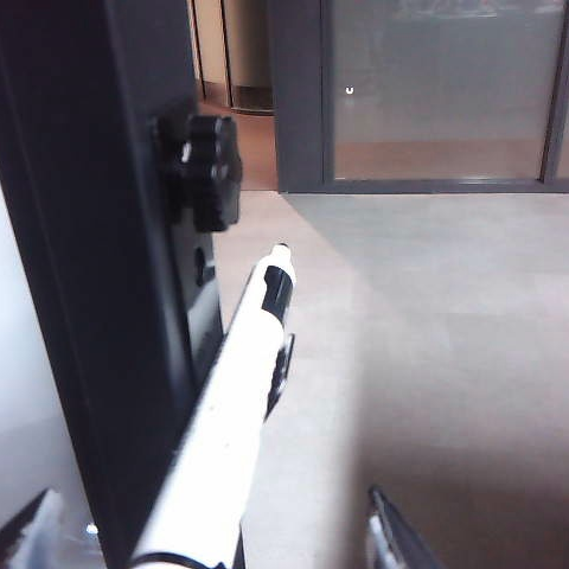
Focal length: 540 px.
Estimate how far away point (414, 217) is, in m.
2.633
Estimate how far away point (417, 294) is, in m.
1.956
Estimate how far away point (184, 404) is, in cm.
11.6
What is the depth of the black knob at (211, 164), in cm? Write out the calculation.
True size ≈ 2.1 cm
Opposite edges: (211, 116), (211, 230)
Apparent size = 230 − 116 = 114 px
Distance = focal length × true size ÷ apparent size = 540 × 2.1 ÷ 114 = 9.9 cm
